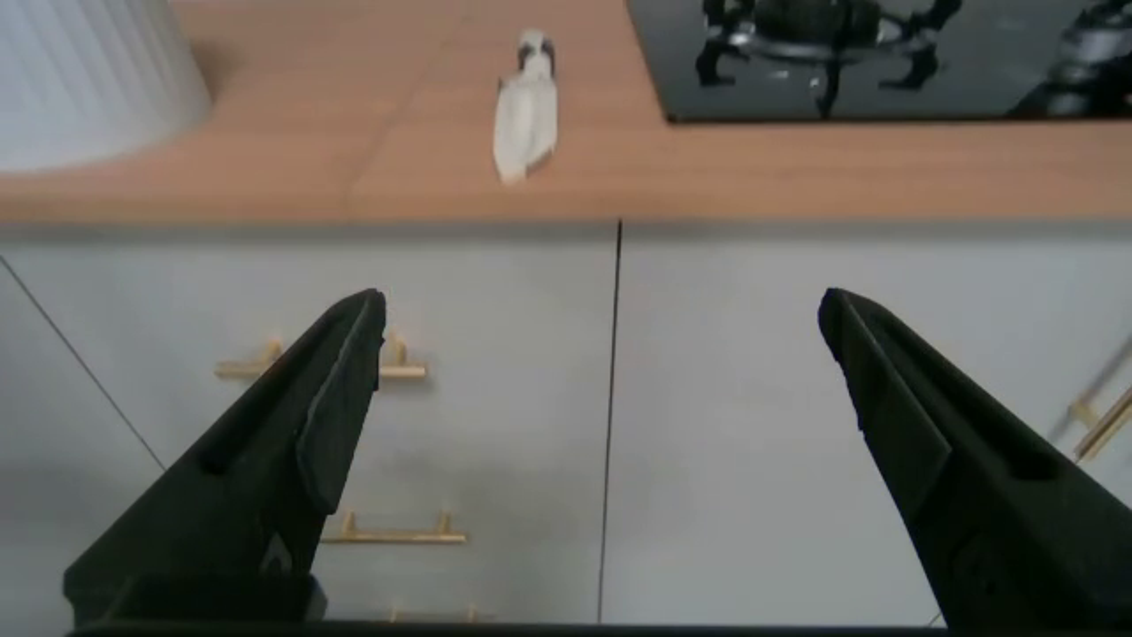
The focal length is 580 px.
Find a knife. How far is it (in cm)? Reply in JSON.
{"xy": [527, 115], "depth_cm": 34.0}
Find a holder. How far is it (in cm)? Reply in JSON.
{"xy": [89, 78], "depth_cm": 33.7}
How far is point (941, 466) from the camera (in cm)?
8.4
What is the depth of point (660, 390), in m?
0.47
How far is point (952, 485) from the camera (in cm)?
8.3
